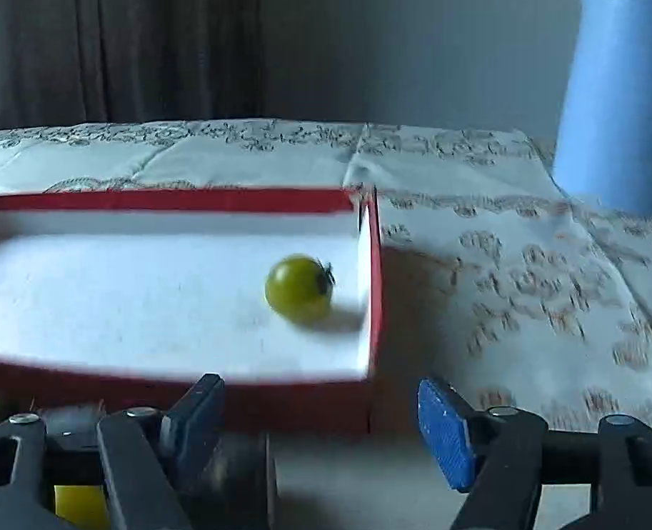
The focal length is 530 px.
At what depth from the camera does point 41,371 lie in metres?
0.196

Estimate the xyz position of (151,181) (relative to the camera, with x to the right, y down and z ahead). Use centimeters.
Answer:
(-16.5, -7.9, 48.5)

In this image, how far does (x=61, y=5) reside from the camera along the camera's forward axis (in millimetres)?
844

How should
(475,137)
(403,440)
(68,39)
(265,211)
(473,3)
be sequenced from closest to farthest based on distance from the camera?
(403,440) → (265,211) → (475,137) → (68,39) → (473,3)

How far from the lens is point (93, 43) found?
929 mm

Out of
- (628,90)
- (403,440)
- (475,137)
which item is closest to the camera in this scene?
(403,440)

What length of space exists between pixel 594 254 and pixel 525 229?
60 mm

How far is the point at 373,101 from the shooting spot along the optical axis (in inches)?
49.17

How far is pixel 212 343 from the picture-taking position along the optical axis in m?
0.269

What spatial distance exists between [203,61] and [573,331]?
3.907 ft

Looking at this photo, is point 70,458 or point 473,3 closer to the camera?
point 70,458

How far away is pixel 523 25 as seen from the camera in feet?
3.342

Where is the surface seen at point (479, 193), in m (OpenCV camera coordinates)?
(0.136, -0.064, 0.459)

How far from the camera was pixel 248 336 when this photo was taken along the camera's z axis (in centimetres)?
27.5

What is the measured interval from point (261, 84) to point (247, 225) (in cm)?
111.2

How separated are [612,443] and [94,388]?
7.36 inches

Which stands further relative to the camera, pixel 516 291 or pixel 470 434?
pixel 516 291

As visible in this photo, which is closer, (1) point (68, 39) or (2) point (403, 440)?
(2) point (403, 440)

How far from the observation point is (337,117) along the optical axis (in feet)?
4.298

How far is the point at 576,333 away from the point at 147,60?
1.074 metres

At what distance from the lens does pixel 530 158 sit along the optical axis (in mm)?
549

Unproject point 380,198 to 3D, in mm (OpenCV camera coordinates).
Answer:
(46, -56, 449)

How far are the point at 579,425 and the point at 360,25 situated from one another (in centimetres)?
116.1
